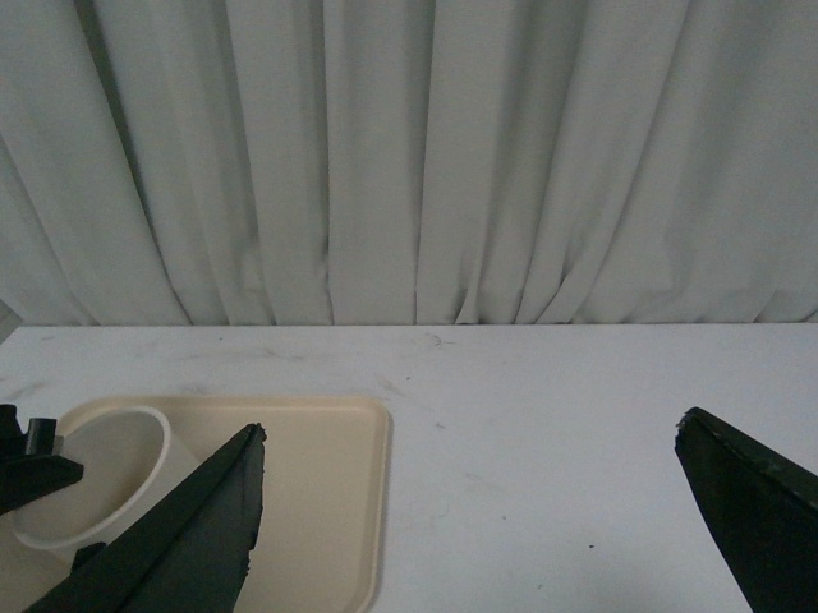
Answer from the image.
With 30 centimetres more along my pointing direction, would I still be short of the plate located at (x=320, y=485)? No
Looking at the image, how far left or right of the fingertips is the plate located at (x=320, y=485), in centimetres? 8.1 left
